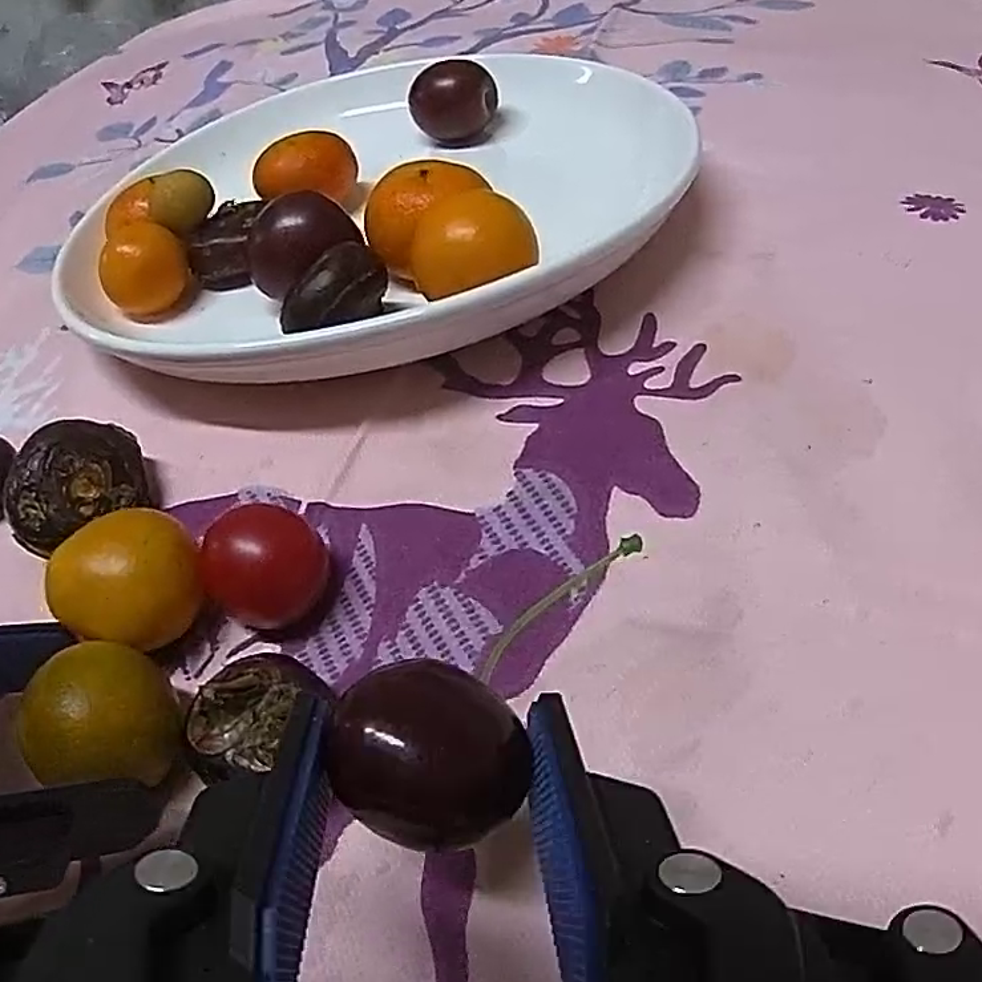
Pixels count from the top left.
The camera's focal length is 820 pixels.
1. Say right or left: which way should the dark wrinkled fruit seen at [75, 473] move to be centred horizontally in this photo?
right
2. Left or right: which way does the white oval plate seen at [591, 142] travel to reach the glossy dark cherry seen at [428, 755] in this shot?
left
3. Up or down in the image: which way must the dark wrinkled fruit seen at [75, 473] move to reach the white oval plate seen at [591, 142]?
up
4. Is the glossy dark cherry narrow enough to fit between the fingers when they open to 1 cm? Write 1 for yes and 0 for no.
0
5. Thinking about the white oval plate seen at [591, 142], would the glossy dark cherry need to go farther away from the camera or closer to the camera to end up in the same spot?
farther
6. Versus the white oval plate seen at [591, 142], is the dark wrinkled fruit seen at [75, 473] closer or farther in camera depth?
closer
